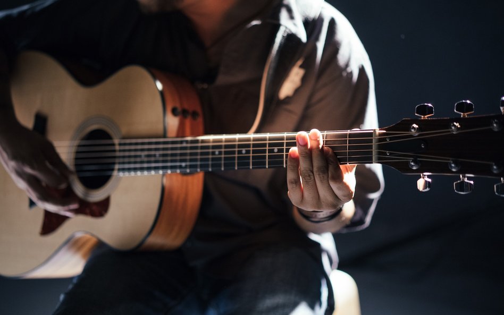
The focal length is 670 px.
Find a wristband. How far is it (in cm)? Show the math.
Position in the image: (318, 218)
Opposite edges: (299, 214), (341, 212)
Span in the image = √((341 − 299)² + (214 − 212)²) = 42 px
Physical span ≈ 6.5 cm
Distance = focal length × physical span ÷ span in the image = 670 × 6.5 ÷ 42 = 103.7 cm
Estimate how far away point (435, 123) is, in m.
0.85
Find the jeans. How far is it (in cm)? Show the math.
Position in the image: (198, 286)
Opposite edges: (62, 294), (330, 286)
Span in the image = √((330 − 62)² + (294 − 286)²) = 268 px
Physical span ≈ 41.8 cm
Distance = focal length × physical span ÷ span in the image = 670 × 41.8 ÷ 268 = 104.5 cm
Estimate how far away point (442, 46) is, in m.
1.24
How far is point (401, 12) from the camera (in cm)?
126.1
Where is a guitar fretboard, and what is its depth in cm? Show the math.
Position in the image: (216, 153)
Opposite edges: (75, 160), (371, 143)
Span in the image = √((371 − 75)² + (160 − 143)²) = 296 px
Physical span ≈ 45.5 cm
Distance = focal length × physical span ÷ span in the image = 670 × 45.5 ÷ 296 = 103.0 cm
